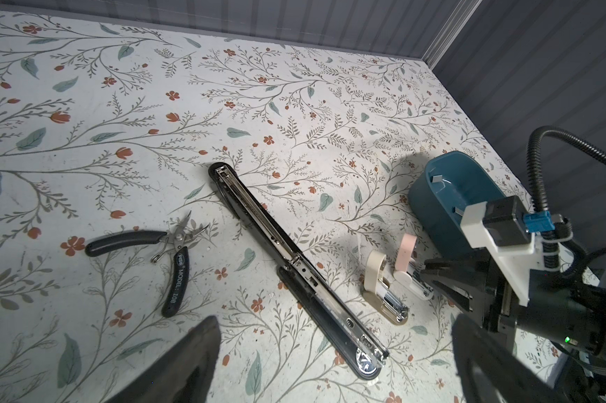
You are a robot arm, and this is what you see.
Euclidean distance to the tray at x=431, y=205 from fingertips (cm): 30.7
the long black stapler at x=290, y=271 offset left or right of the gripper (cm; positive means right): -4.7
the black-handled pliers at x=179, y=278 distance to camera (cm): 22.5
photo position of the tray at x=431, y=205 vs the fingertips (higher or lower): higher
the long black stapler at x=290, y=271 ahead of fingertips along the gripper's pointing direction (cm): 13.4
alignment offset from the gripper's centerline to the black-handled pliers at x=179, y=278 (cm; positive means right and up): (-14.8, -8.1)
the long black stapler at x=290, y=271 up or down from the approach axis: down
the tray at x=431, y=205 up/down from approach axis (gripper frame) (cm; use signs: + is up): -8.9
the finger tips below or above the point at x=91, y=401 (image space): above
